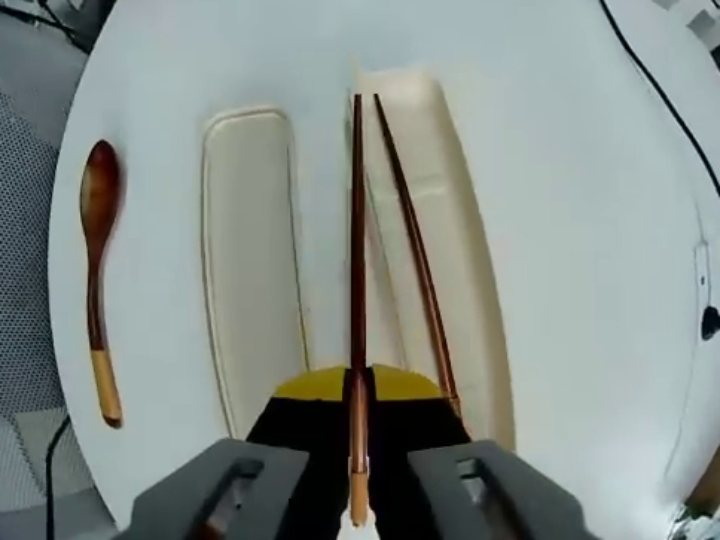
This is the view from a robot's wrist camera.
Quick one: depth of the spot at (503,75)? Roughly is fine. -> Close to 17 cm.
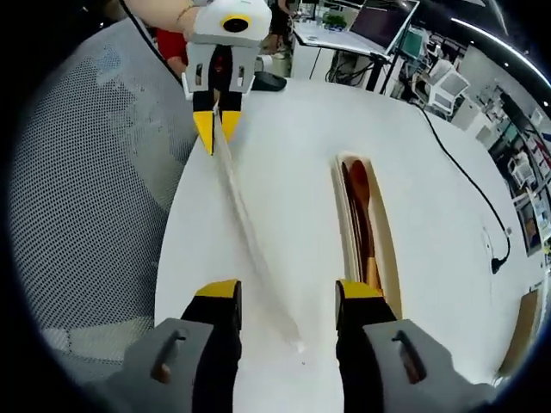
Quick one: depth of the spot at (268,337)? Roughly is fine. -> Close to 14 cm.
